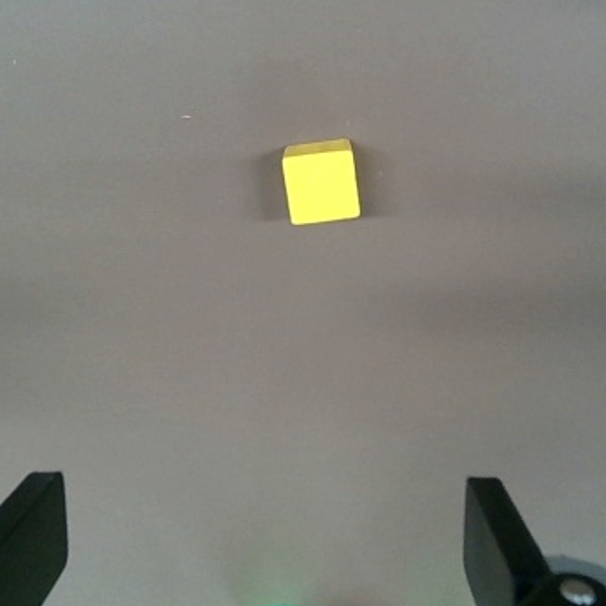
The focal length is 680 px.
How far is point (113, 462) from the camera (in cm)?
60.8
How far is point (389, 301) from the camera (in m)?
0.556
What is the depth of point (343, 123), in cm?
51.1
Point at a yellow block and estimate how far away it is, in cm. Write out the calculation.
Pixel: (318, 169)
Edges: (316, 143), (325, 220)
Span in the image = sqrt((325 - 316)**2 + (220 - 143)**2) = 78 px
Physical span ~ 5.4 cm
Depth = focal length * physical span / span in the image = 680 * 5.4 / 78 = 47.1 cm
